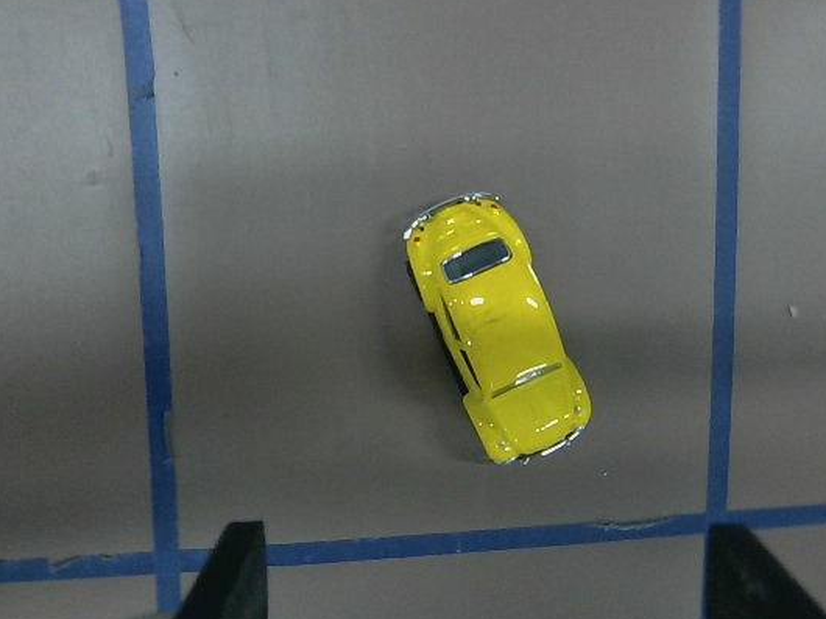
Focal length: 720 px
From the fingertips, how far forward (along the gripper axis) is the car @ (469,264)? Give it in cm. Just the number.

11.4

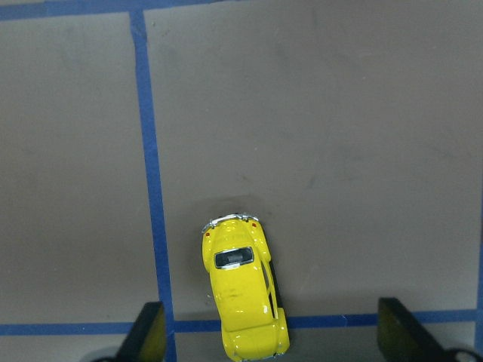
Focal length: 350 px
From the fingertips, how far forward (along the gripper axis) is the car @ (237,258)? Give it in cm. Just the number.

7.1

